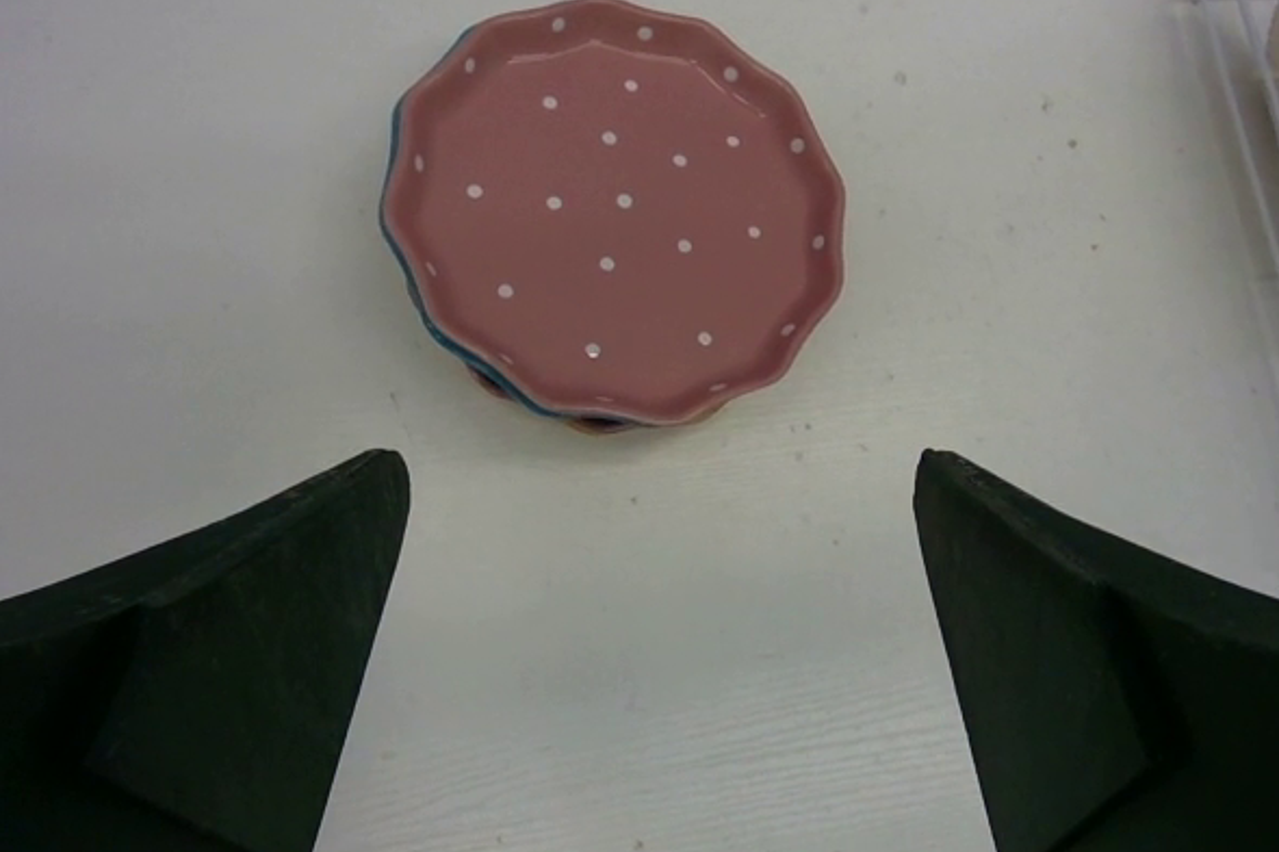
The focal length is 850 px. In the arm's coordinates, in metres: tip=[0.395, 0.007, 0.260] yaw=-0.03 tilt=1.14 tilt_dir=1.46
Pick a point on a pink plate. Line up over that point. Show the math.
Pink plate: pixel (618, 207)
Where the gripper would land: (593, 545)
Error right in the image ≈ 0.005 m
Error up in the image ≈ 0.138 m
Image right, in the arm's axes = (cos(yaw), sin(yaw)) = (cos(-0.03), sin(-0.03)) = (1.000, -0.030)
Image up, in the arm's axes = (-sin(yaw), cos(yaw)) = (0.030, 1.000)
Move = error right × image right + error up × image up = 0.005 × (1.000, -0.030) + 0.138 × (0.030, 1.000) = (0.009, 0.138) m
New position = tip + move = (0.395, 0.007) + (0.009, 0.138) = (0.404, 0.145) m
Length of the move = √(0.009² + 0.138²) = 0.138 m
Lined up to begin with (within 0.02 m)? 0.138 ≥ 0.02, so no
